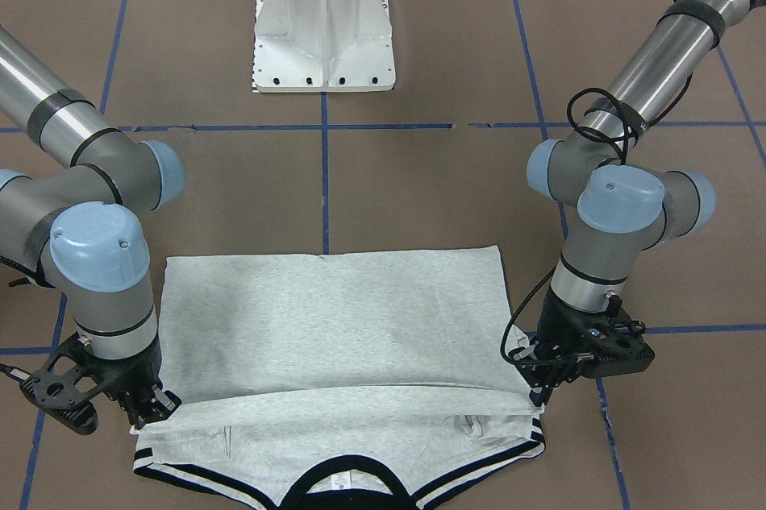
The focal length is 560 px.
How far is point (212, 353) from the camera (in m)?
0.798
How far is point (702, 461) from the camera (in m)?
0.784
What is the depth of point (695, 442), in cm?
79.6
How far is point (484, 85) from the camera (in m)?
1.061
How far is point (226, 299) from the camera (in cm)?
84.1
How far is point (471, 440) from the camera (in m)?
0.779
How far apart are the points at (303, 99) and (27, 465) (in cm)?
72.0
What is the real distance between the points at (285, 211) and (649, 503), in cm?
68.4
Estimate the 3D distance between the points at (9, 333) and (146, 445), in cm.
28.0
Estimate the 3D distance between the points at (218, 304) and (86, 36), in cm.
63.1
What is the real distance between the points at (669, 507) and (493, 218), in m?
0.487
